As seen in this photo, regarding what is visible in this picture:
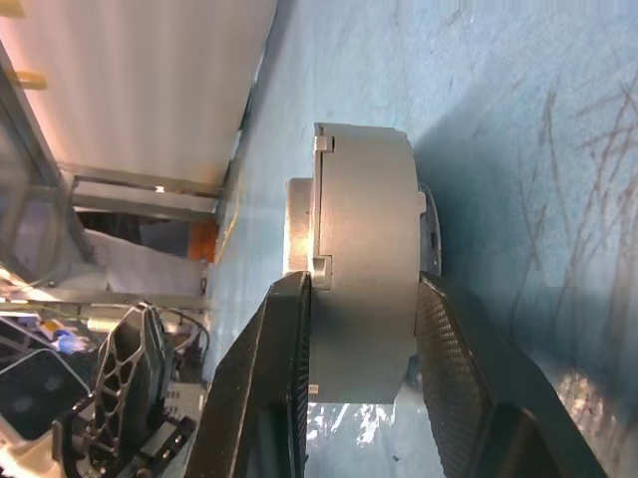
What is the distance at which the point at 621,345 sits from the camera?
79 mm

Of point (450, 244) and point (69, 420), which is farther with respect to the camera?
point (69, 420)

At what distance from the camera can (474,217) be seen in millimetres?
123

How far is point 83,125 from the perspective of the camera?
0.77 m

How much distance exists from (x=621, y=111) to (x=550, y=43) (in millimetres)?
31

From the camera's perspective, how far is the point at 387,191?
0.10 meters

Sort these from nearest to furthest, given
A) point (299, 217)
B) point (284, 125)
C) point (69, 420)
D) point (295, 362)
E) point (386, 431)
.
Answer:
point (295, 362) → point (299, 217) → point (386, 431) → point (69, 420) → point (284, 125)

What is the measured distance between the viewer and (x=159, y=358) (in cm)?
18.7

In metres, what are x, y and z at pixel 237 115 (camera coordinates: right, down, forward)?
(-0.146, -0.234, 0.738)

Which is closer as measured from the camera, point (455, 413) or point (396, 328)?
point (455, 413)

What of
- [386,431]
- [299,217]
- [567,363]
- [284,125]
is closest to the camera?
[567,363]

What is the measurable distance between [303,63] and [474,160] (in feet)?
0.91

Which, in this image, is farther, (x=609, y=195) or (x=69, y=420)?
(x=69, y=420)

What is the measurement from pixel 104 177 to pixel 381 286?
95.7 centimetres

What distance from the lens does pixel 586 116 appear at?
0.09 m

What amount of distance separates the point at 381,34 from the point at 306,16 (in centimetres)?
19.3

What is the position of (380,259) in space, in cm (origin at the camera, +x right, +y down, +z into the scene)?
(1.5, 0.5, 9.3)

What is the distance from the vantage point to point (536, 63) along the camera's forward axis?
108mm

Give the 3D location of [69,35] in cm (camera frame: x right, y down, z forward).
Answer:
(-37.4, -31.1, 59.0)

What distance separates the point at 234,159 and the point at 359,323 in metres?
0.77

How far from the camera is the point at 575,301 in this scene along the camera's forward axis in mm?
89

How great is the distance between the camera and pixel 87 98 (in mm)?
706

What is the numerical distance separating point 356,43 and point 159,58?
1.637 feet
